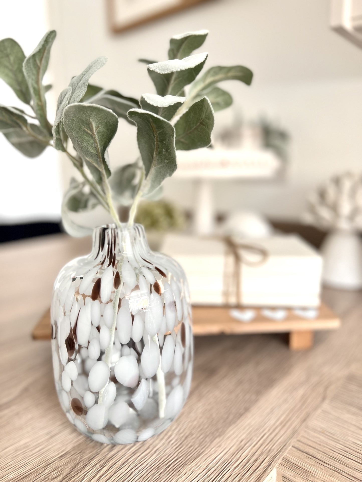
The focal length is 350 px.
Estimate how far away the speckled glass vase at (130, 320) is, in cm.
26.5
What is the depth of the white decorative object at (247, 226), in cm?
76.9
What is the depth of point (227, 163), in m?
0.75
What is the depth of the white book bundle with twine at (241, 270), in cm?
45.6
